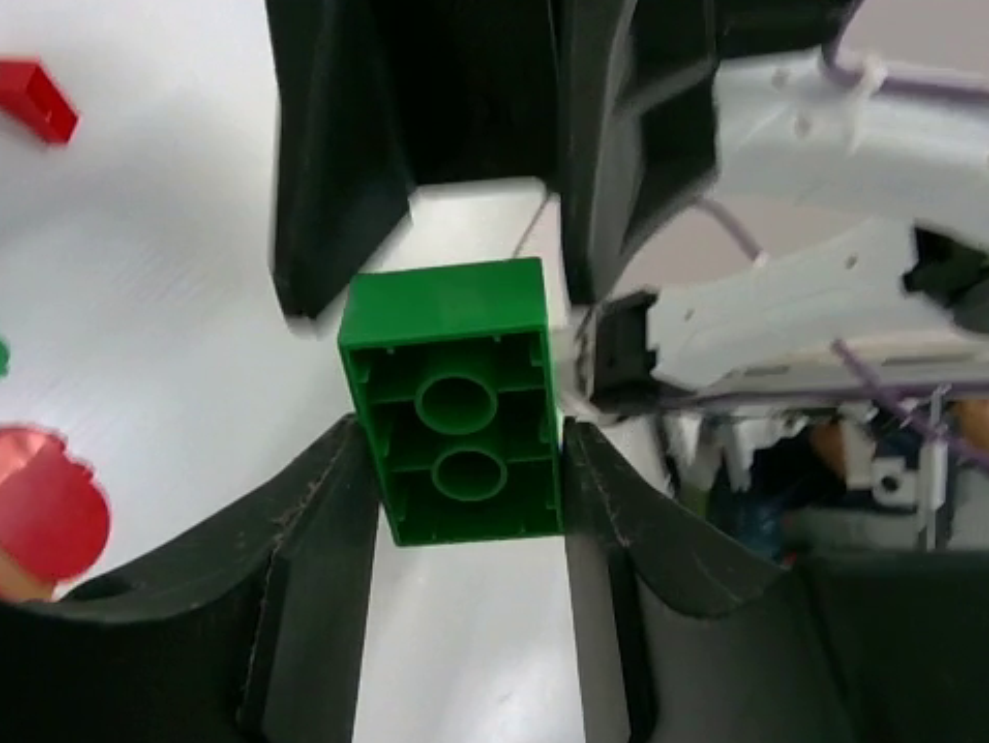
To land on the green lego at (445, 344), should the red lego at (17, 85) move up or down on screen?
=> Down
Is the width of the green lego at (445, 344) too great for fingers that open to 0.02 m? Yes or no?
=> Yes
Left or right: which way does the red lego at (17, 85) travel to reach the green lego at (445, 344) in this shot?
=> Right
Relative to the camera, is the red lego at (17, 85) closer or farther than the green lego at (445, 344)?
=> Farther
